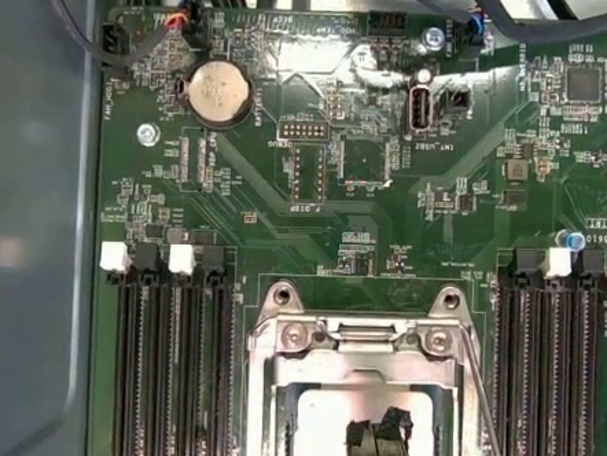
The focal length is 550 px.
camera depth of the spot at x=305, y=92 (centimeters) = 18.4
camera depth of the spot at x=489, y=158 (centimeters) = 18.0
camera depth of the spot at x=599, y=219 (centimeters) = 17.8
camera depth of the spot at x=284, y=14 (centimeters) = 18.5
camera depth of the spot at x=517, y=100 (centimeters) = 18.0
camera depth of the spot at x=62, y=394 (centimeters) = 17.3
